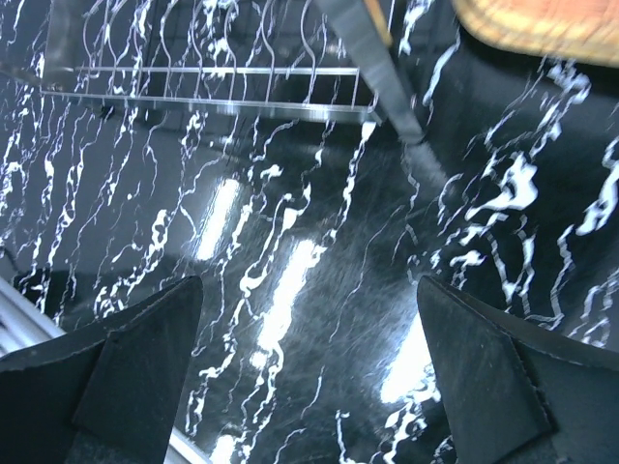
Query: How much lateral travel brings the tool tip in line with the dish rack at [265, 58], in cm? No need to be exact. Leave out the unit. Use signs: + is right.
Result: -4
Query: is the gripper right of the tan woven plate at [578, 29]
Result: No.
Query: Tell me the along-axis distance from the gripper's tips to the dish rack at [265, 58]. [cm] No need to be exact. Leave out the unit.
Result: 29
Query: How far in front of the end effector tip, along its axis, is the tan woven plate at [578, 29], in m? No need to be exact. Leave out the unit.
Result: 0.17
